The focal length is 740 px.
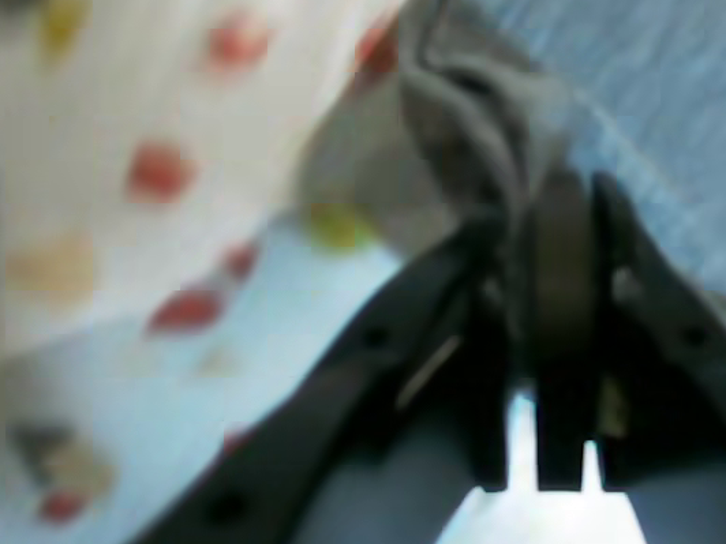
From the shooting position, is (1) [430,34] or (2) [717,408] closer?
(2) [717,408]

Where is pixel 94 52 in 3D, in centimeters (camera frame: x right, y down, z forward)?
(-4.2, -3.6, 13.4)

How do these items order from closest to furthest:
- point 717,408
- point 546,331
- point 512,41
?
1. point 717,408
2. point 546,331
3. point 512,41

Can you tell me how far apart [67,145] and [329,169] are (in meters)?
0.041

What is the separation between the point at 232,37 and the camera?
13.6cm

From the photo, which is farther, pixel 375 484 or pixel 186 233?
pixel 186 233

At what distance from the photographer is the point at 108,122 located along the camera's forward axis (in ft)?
0.444

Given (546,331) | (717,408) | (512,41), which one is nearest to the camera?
(717,408)

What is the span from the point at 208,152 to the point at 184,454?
0.053 meters

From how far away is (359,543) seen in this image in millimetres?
79

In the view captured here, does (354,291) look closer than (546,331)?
No

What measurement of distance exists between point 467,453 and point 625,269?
0.111 ft

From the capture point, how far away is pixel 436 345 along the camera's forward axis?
0.089 metres

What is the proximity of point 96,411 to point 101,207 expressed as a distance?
3.4 cm

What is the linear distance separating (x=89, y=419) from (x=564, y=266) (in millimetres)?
87

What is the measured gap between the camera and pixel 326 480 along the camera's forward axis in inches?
2.82

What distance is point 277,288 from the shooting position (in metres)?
0.141

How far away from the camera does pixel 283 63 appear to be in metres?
0.137

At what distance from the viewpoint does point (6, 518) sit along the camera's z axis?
140mm

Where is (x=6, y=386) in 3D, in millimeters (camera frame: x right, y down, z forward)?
(-56, 19, 138)

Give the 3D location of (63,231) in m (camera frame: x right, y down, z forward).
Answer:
(-0.047, -0.007, 0.137)

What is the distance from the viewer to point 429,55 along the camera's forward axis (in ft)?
0.446
